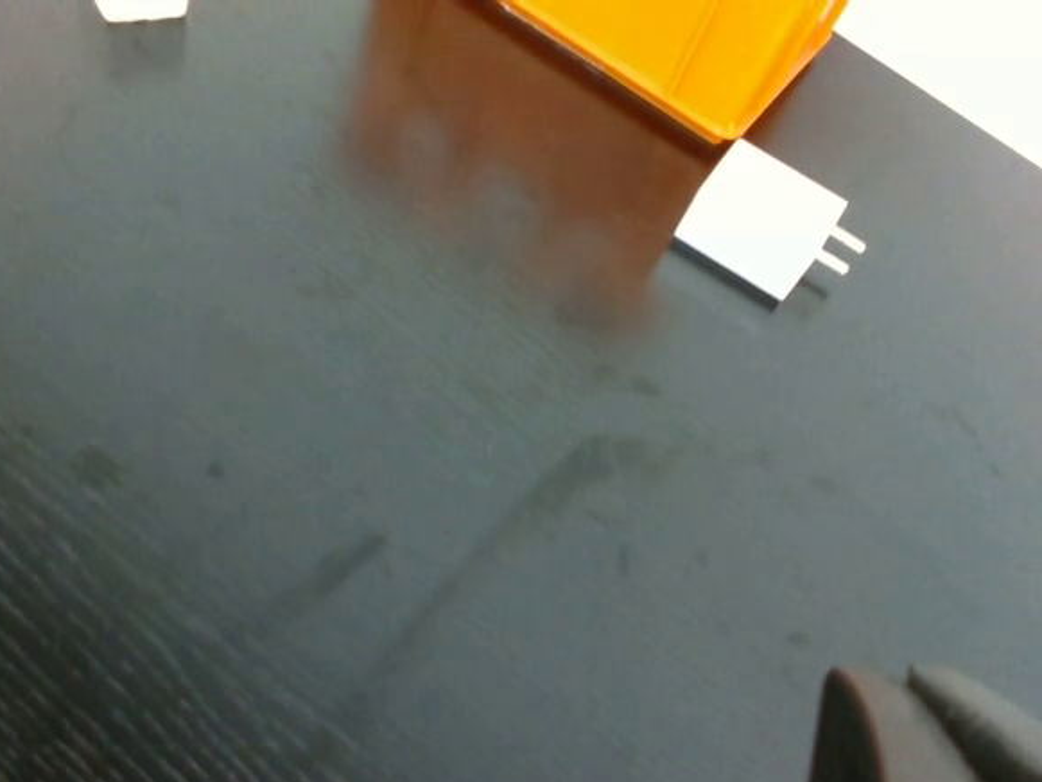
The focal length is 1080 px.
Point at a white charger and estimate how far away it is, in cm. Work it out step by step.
Position in the image: (761, 219)
Opposite edges: (743, 281), (808, 180)
Span in pixels = √((808 − 743)² + (281 − 180)²) = 120 px
Real span ≈ 4.8 cm
Distance from the camera = focal length × real span / span in pixels = 1080 × 4.8 / 120 = 43.2 cm
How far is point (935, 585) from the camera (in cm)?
38.9
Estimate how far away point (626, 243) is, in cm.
44.8
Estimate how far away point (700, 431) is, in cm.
40.0
